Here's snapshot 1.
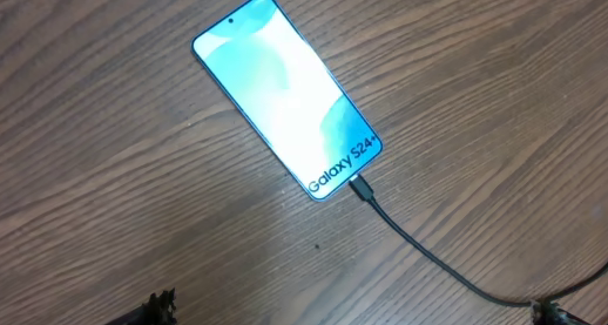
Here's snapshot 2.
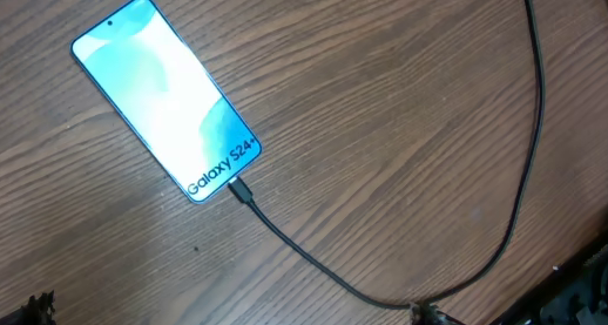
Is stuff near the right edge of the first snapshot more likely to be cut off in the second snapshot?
no

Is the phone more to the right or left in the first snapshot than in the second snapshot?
right

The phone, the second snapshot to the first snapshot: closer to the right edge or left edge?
right edge

